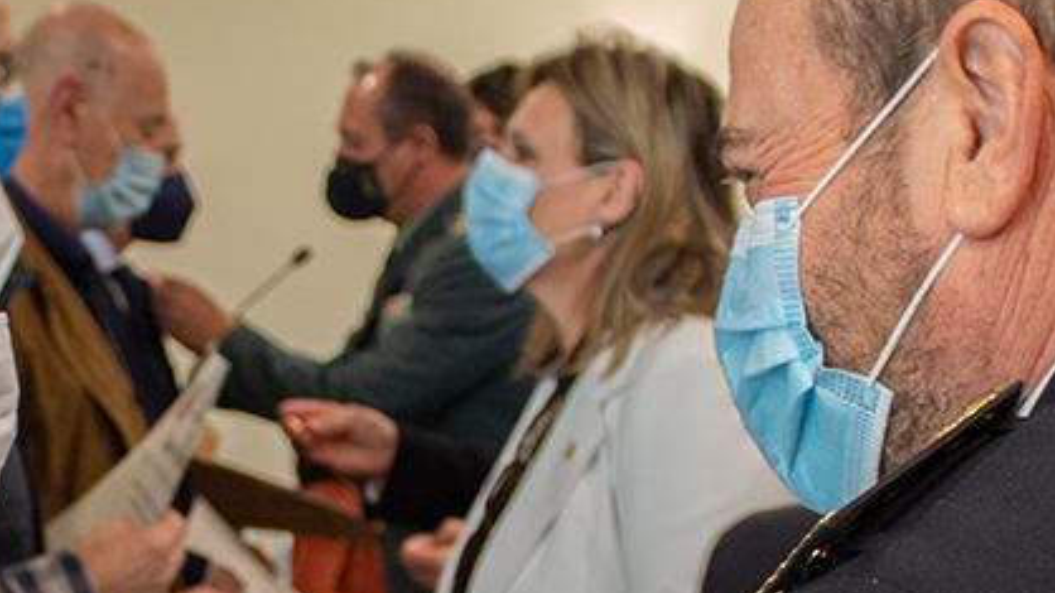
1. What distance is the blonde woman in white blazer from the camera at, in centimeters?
165 centimetres.
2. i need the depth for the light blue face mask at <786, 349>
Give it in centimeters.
99 centimetres.
